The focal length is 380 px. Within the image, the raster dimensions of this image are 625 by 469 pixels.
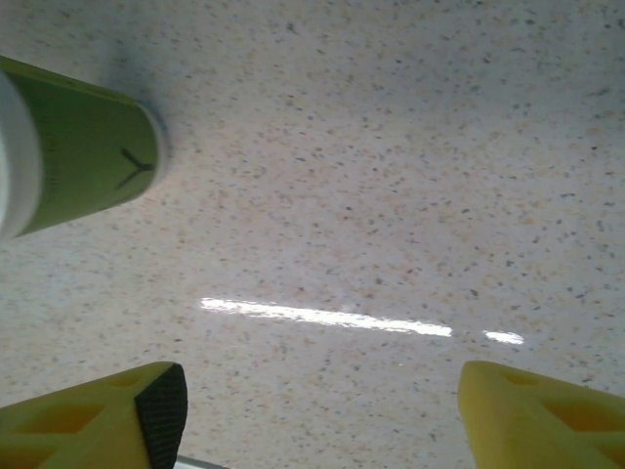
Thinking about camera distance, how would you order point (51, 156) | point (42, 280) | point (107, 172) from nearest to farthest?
point (51, 156) < point (107, 172) < point (42, 280)

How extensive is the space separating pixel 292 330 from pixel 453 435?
112 millimetres

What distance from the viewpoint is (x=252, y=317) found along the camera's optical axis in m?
0.244

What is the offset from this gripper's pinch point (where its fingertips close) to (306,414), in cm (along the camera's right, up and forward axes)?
(-0.6, -8.0, 15.5)

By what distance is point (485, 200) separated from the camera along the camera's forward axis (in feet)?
0.624

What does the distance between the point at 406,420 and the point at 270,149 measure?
17.9cm

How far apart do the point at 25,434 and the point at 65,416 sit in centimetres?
1.1

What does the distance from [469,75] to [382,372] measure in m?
0.167

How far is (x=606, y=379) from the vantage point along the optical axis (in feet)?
0.628

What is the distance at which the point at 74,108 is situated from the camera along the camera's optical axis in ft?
0.539

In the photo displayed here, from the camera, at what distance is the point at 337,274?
0.221 metres

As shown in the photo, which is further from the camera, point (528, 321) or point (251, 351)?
point (251, 351)

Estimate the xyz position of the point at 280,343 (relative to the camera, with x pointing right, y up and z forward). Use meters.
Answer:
(-0.021, -0.066, 0.242)

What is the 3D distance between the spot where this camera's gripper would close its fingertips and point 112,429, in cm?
4.6

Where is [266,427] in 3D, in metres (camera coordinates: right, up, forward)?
(-0.033, -0.129, 0.259)

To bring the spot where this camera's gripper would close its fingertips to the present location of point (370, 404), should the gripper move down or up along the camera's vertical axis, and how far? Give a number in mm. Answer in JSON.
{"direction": "down", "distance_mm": 66}

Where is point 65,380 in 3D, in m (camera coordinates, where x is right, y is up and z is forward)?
(-0.202, -0.116, 0.308)

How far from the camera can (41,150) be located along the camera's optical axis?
5.72 inches

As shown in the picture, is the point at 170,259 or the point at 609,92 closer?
the point at 609,92

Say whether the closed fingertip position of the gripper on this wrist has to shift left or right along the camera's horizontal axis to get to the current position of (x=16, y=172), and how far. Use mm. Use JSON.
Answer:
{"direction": "left", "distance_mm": 109}

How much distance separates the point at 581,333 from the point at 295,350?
0.156 meters

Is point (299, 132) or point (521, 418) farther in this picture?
point (299, 132)

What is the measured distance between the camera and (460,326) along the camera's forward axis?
0.207 metres

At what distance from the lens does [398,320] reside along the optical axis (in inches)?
8.51

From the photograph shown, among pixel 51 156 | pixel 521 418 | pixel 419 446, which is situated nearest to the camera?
pixel 521 418

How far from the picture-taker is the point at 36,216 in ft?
0.505

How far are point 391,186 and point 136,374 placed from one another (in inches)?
6.08
